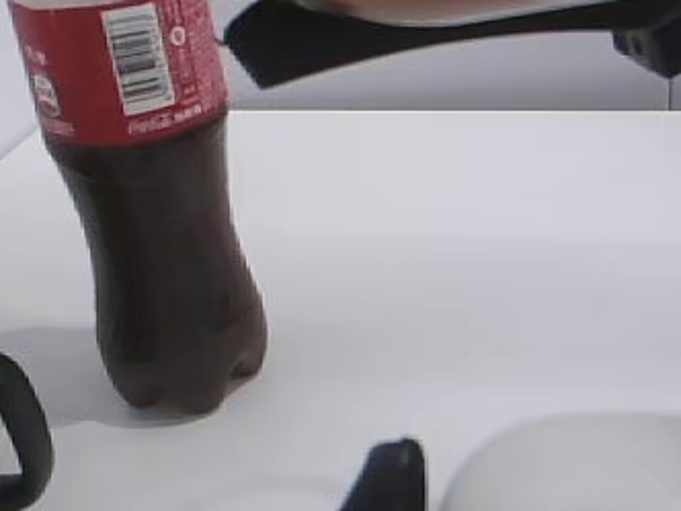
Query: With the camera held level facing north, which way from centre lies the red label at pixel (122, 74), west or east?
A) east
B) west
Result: B) west
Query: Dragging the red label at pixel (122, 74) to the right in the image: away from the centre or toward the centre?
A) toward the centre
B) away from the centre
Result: A) toward the centre
